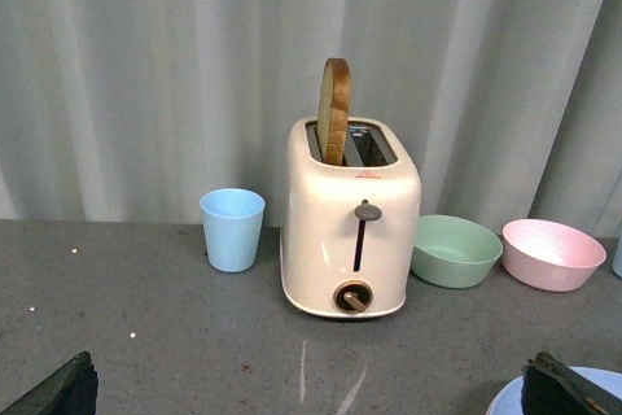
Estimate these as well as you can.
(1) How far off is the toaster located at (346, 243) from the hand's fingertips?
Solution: Approximately 0.404 meters.
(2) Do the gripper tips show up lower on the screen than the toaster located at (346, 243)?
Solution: Yes.
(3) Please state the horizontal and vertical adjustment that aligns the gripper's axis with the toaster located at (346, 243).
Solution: Right 0.074 meters and down 0.162 meters.
